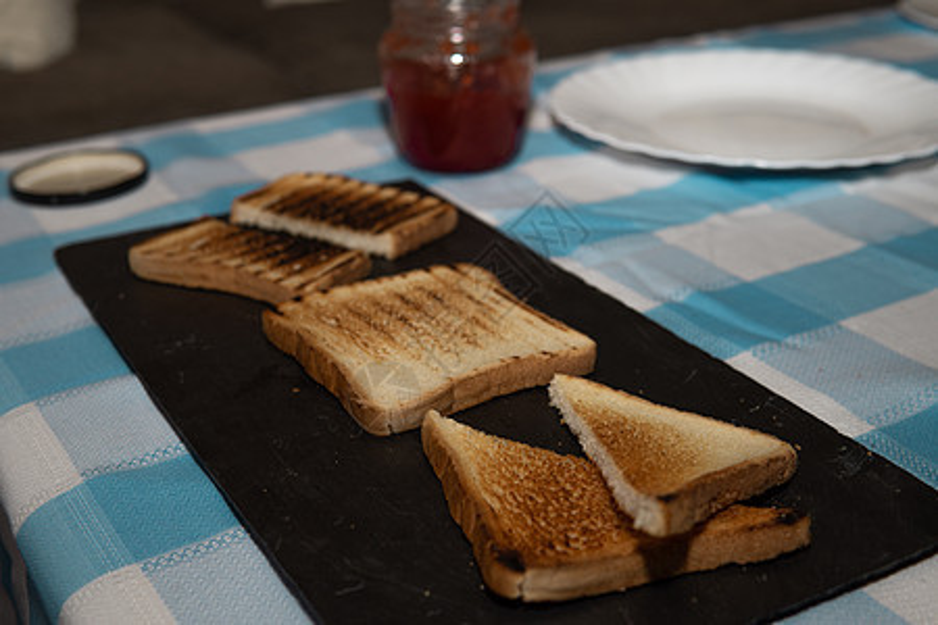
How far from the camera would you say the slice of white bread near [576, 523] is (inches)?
19.2 inches

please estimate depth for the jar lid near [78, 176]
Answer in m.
0.750 meters

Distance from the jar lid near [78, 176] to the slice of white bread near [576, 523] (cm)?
37.4 centimeters

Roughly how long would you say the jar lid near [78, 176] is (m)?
0.069 meters

